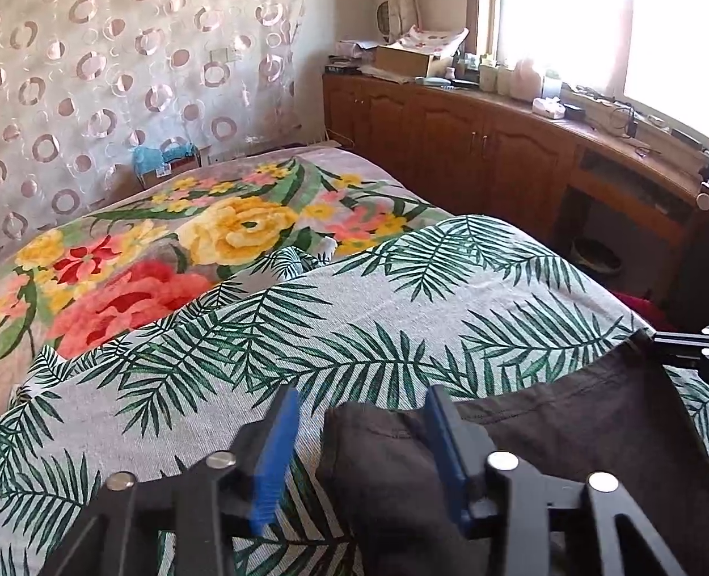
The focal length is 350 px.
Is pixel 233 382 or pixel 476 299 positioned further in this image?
pixel 476 299

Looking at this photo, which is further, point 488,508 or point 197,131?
point 197,131

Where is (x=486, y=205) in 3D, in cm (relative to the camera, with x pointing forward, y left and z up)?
(131.2, -52.5, 33.4)

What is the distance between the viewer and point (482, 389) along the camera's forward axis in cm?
18.4

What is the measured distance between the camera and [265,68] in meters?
1.515

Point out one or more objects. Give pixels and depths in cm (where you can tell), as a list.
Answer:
- bed [155, 269]: 67.2 cm
- pants [569, 473]

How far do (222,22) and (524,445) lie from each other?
6.212ft

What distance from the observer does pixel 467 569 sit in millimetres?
101

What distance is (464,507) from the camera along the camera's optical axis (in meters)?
0.064

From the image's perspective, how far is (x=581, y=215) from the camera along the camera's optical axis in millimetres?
1156

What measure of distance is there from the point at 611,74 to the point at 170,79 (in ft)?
6.501

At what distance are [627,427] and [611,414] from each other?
0.014 metres

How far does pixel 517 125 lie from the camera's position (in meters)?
1.056

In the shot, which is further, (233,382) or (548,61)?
(548,61)

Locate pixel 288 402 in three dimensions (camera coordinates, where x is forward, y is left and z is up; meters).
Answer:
(0.104, 0.020, -0.035)

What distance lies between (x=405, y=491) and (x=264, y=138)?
1.888 metres

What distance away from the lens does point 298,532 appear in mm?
126

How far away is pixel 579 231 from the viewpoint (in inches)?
48.28
